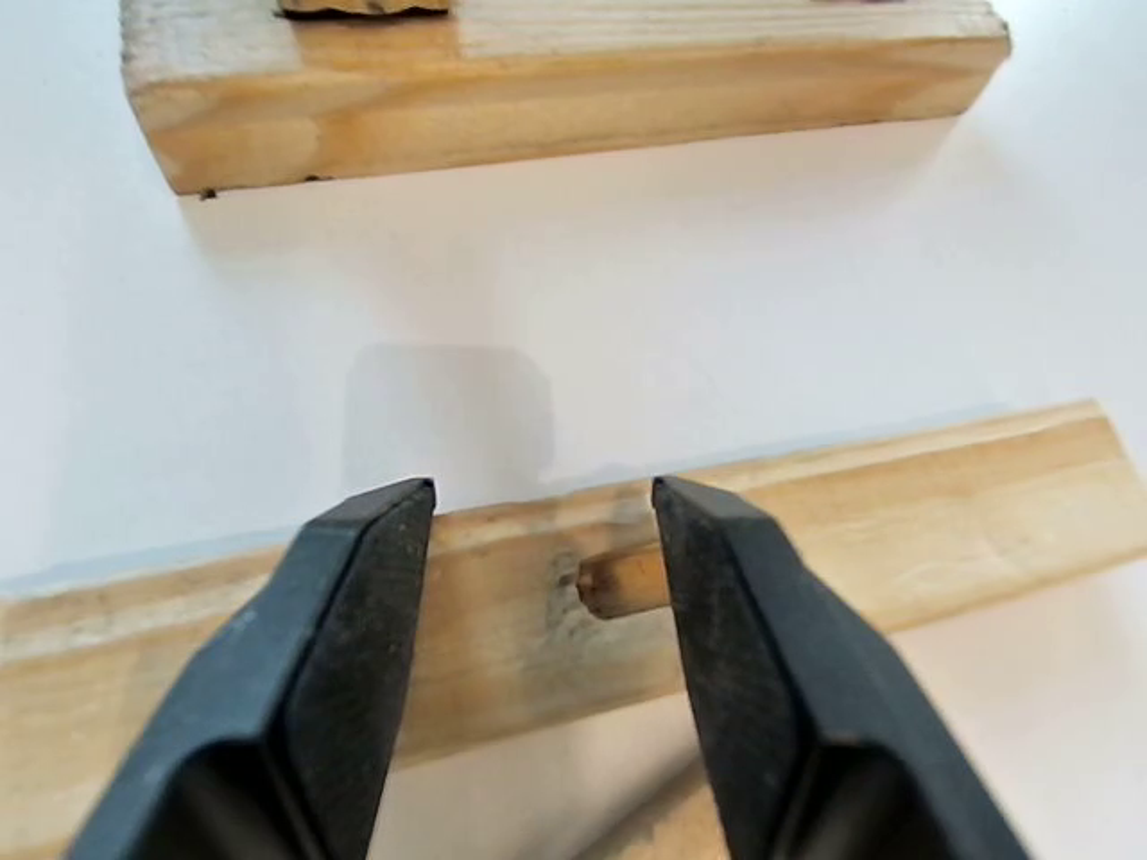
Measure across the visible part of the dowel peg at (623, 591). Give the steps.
Real span ≈ 1.3 cm
Opposite edges: (614, 550), (629, 614)
Span in pixels = √((629 − 614)² + (614 − 550)²) = 66 px
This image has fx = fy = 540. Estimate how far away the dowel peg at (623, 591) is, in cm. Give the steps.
Distance from the camera = focal length × real span / span in pixels = 540 × 1.3 / 66 = 10.6 cm
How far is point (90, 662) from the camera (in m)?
0.092
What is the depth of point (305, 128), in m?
0.127
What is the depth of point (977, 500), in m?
0.124
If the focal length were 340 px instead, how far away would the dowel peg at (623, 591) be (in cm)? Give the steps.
Distance from the camera = focal length × real span / span in pixels = 340 × 1.3 / 66 = 6.7 cm
